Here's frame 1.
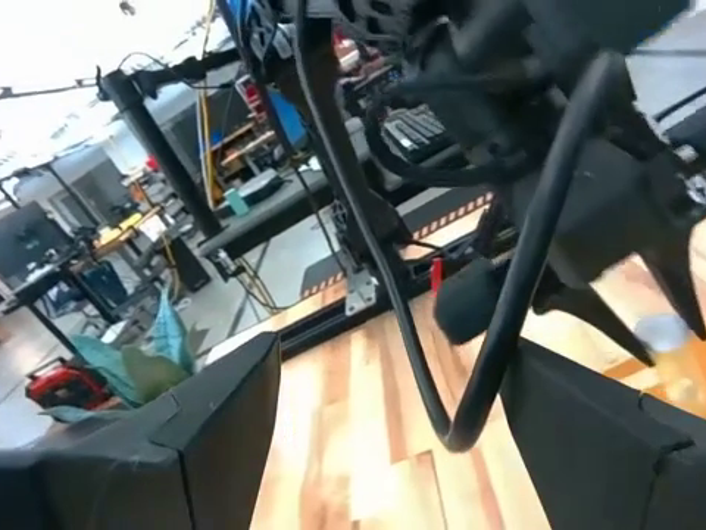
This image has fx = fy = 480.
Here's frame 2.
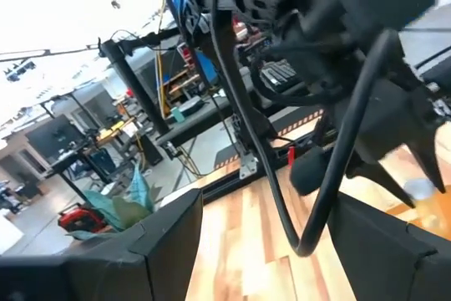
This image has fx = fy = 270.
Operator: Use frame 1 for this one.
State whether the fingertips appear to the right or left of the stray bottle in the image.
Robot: left
